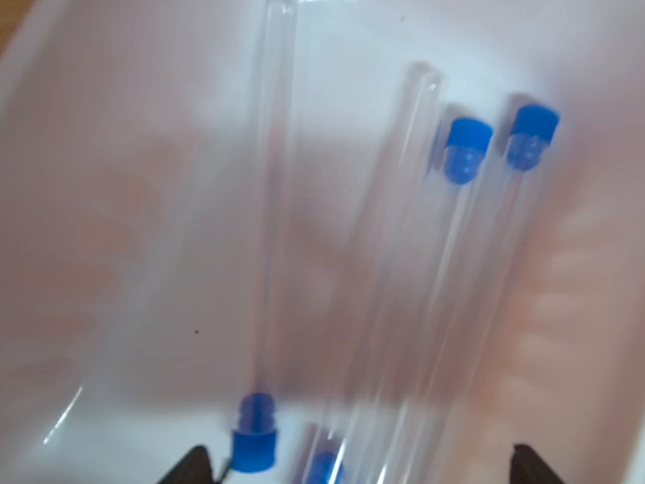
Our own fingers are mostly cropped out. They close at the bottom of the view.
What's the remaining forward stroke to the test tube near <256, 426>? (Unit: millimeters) Approx. 32 mm.
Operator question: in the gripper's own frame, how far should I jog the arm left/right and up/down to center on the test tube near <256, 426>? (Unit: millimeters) You'd move 39 mm to the left and 26 mm down.
